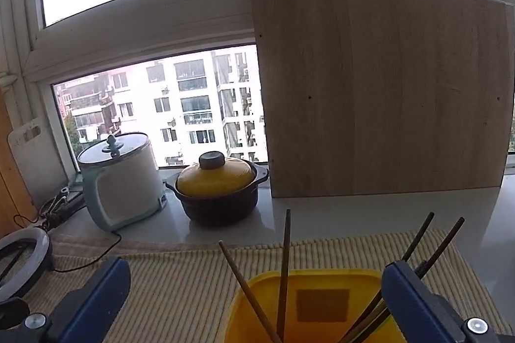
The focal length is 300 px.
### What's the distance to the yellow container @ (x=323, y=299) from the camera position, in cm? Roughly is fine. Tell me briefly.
The yellow container @ (x=323, y=299) lies at roughly 26 centimetres from the camera.

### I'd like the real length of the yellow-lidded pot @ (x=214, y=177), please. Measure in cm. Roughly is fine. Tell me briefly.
A ruler laid along the yellow-lidded pot @ (x=214, y=177) would read about 14 centimetres.

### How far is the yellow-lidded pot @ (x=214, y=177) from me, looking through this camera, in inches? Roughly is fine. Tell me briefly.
From the viewpoint of this photo, the yellow-lidded pot @ (x=214, y=177) is 21 inches away.

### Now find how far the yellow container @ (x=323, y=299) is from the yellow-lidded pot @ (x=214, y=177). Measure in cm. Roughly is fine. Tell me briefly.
distance from the yellow-lidded pot @ (x=214, y=177) to the yellow container @ (x=323, y=299) is roughly 33 centimetres

